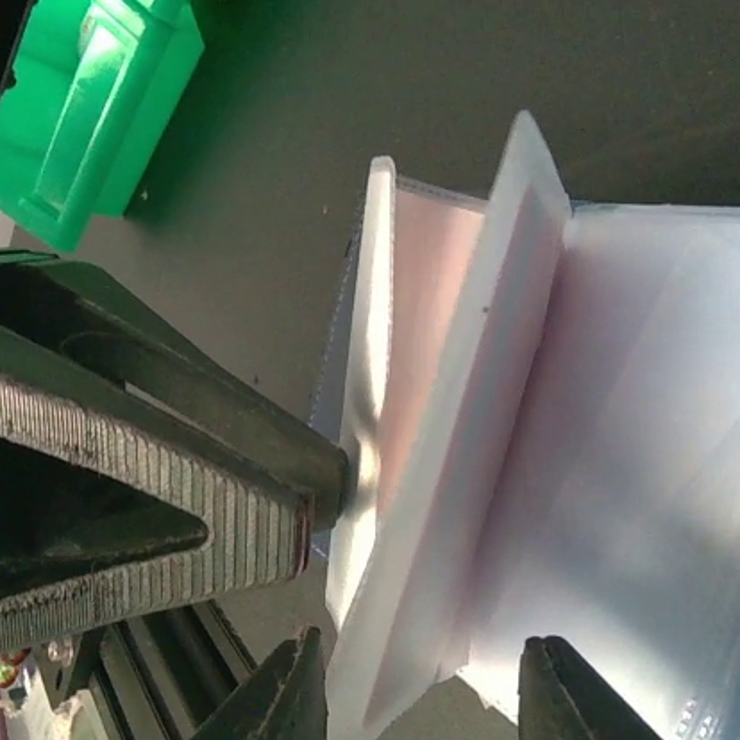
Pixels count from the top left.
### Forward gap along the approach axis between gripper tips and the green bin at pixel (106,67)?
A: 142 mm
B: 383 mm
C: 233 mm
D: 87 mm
C

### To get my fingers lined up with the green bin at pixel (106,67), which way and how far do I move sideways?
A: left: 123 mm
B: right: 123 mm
A

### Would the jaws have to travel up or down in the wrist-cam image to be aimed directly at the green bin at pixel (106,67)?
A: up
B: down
A

